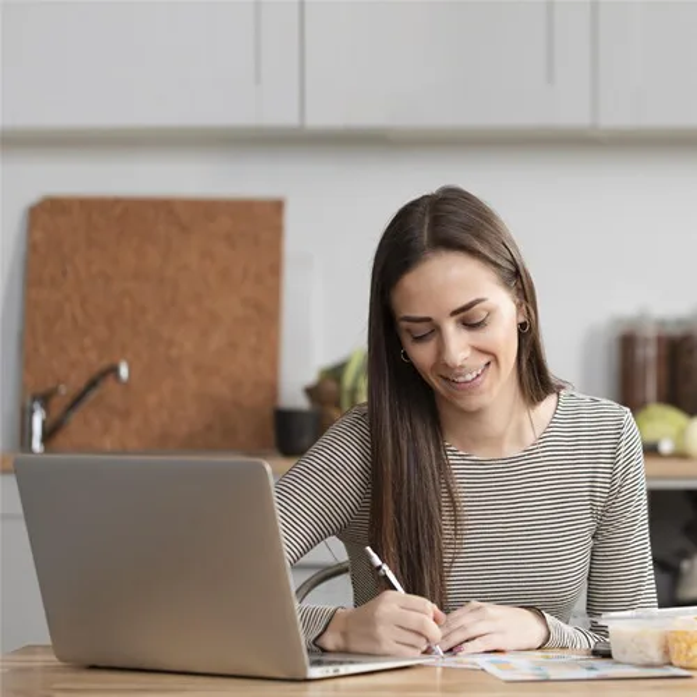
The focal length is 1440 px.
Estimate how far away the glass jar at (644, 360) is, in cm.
368.0
